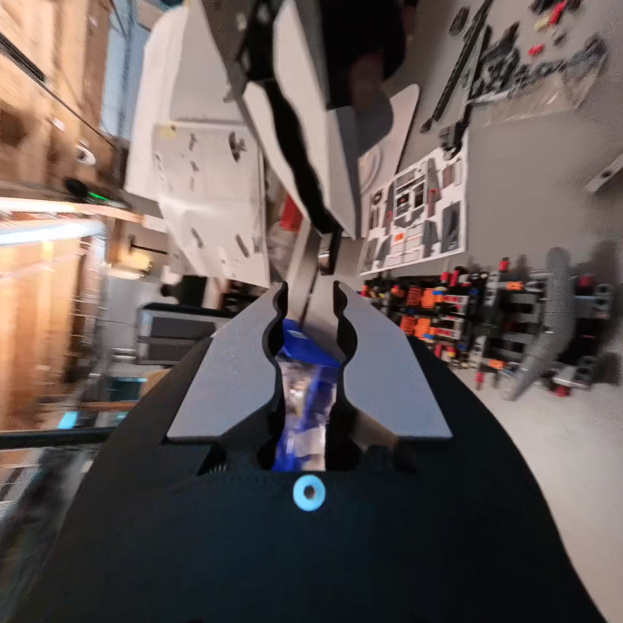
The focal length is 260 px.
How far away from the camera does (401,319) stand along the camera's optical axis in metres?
0.300

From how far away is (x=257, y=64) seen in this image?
5.57 inches

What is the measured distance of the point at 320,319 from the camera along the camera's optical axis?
1.727ft

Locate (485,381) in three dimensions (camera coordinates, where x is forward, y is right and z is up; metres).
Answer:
(0.238, 0.159, -0.064)

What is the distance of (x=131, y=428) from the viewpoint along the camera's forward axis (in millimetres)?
64

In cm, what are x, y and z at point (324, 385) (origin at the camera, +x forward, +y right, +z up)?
(40.3, 2.0, -11.4)

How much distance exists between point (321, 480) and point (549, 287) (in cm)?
21.4

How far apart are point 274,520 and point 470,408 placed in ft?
0.180

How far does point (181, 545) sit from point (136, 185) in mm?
617

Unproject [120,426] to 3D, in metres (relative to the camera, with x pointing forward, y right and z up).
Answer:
(0.065, -0.047, -0.028)

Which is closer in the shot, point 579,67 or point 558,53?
point 579,67

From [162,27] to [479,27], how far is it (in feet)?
1.563

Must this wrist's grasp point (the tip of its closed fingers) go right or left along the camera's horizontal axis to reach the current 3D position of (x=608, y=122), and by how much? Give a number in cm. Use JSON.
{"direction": "right", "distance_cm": 21.9}

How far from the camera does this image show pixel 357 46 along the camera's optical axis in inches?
4.31

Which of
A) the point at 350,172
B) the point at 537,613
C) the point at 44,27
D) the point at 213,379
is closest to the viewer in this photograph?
the point at 537,613

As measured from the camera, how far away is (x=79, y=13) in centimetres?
425.9

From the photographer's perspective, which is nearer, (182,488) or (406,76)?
(182,488)

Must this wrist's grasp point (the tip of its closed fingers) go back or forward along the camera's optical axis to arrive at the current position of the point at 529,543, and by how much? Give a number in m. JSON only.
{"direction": "back", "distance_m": 0.106}

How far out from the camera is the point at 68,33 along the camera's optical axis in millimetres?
4269

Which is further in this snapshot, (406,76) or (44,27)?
(44,27)

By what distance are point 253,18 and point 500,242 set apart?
9.89 inches

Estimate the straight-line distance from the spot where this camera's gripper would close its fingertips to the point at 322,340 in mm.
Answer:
361

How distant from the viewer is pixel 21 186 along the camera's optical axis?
3.609 meters

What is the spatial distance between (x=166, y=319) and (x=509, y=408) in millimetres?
723

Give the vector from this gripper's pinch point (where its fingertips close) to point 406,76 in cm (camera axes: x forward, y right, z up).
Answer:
(25.5, 14.7, 35.0)

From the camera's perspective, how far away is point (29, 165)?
402.3 cm

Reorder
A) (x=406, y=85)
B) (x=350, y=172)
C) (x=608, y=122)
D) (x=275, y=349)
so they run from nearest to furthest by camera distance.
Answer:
(x=275, y=349), (x=350, y=172), (x=608, y=122), (x=406, y=85)
